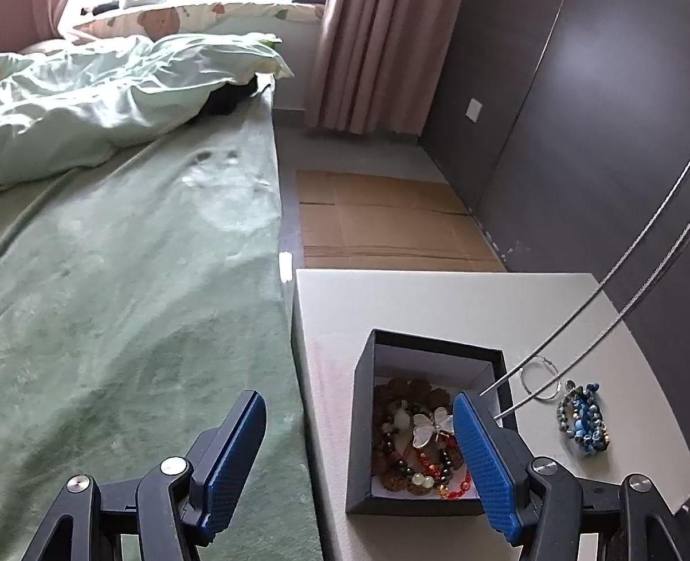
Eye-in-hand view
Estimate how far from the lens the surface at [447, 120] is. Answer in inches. 58.6 in, roughly.
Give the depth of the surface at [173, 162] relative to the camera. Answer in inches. The camera is 18.1 in from the surface at [173, 162].
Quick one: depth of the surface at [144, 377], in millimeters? The depth is 234 mm.
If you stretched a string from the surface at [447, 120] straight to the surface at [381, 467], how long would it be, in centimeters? They're about 161.4 cm apart.
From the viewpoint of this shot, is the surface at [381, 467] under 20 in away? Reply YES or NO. YES.
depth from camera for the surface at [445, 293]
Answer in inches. Its depth is about 14.2 in.
